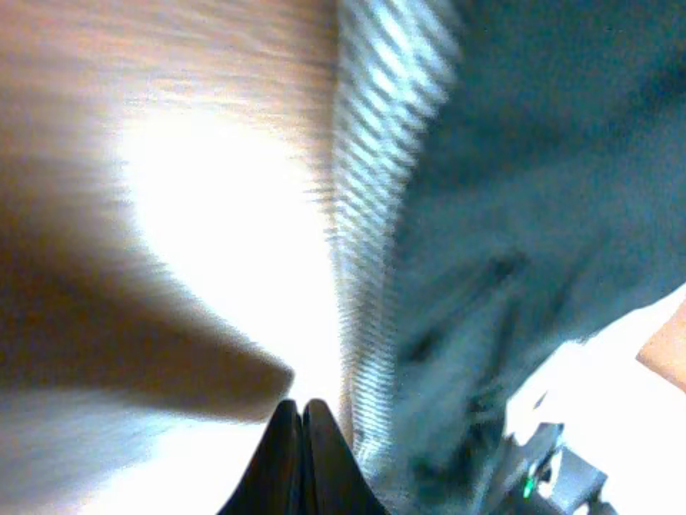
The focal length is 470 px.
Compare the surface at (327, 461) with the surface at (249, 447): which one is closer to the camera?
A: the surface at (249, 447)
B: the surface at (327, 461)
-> B
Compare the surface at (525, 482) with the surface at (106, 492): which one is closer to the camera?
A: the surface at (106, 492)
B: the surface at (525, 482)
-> A
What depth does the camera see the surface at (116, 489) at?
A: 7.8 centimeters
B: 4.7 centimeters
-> A
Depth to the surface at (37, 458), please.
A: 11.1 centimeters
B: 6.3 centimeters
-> B
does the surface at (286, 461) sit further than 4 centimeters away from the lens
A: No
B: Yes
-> B
